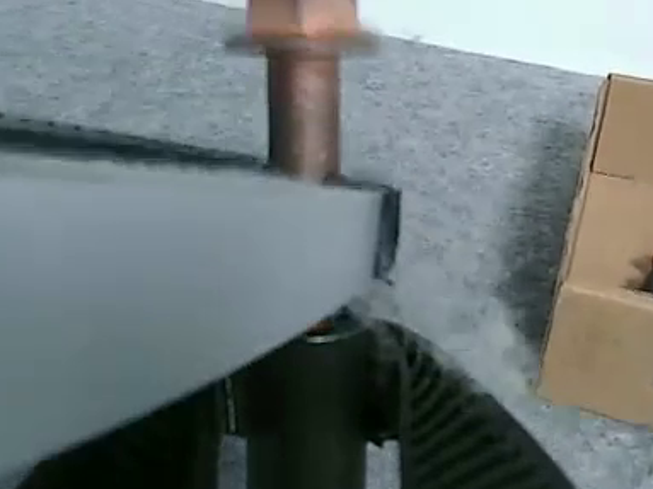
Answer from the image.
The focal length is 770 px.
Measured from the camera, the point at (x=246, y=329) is 0.080 metres away.
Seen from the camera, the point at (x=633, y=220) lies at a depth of 0.330 metres.
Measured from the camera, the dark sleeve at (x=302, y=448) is 0.110 metres away.
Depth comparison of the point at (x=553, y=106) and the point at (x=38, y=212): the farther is the point at (x=553, y=106).
